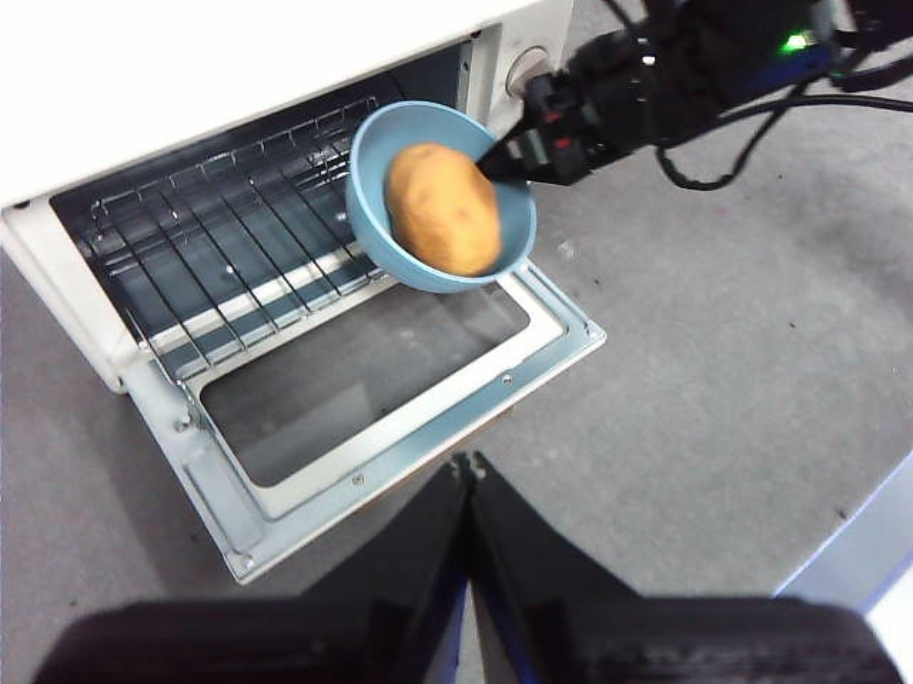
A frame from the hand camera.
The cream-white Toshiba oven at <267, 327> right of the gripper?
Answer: Nope.
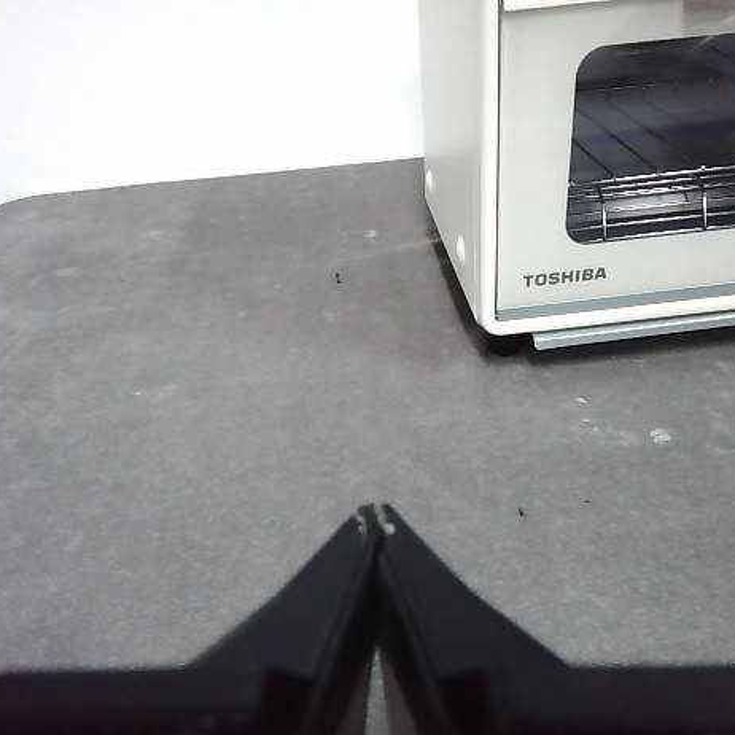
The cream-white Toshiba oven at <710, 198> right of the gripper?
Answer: Yep.
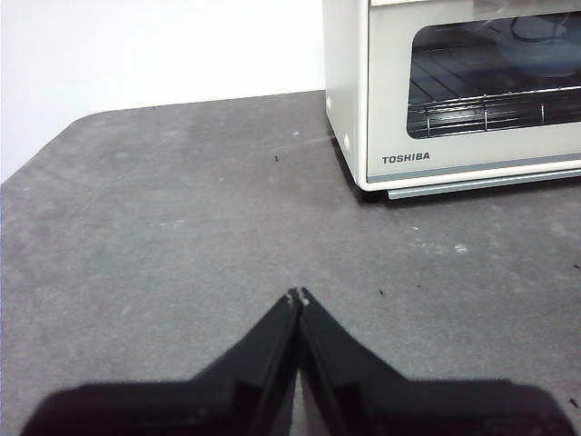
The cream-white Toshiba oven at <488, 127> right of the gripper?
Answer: Yep.
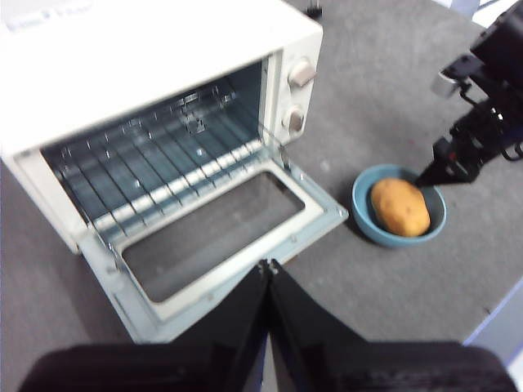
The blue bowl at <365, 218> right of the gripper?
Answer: Yep.
